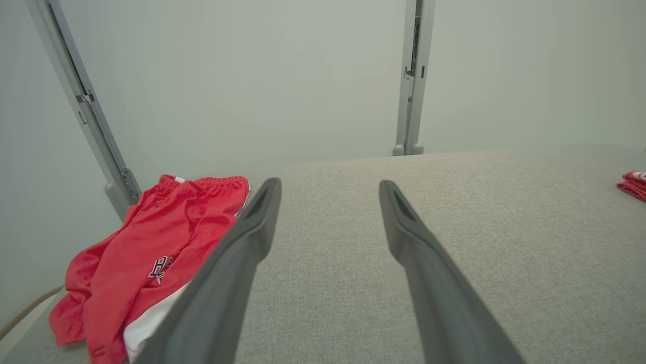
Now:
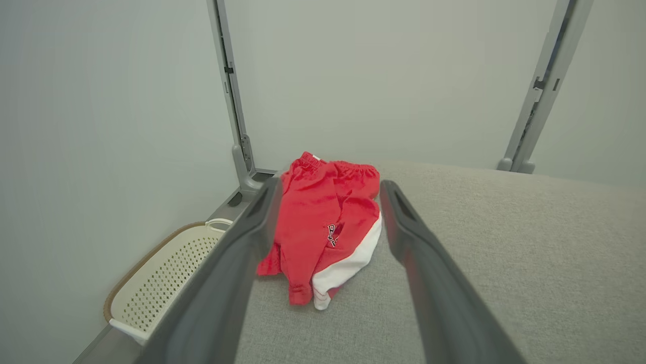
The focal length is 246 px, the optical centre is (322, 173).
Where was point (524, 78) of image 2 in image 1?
[393, 70]
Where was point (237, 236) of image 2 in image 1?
on the gripper
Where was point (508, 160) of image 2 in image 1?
[400, 146]
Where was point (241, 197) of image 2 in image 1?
hidden
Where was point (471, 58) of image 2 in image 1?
[344, 56]
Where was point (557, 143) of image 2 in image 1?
[436, 124]
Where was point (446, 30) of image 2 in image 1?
[315, 31]
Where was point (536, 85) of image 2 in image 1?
[406, 74]
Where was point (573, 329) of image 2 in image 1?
hidden
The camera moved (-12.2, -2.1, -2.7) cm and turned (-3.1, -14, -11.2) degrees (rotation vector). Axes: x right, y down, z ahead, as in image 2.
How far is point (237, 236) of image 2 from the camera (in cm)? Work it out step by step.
Match in image 1: it moves with the camera, so can't triangulate
Estimated depth ≈ 7.2 cm
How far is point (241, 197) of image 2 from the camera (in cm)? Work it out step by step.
Match in image 1: hidden, so can't triangulate
Estimated depth ≈ 99.8 cm
